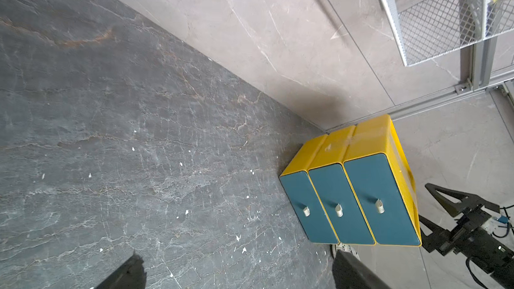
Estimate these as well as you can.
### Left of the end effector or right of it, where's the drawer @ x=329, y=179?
right

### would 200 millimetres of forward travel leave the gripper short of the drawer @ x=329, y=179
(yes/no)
yes

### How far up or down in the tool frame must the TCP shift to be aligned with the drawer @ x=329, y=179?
155 millimetres down

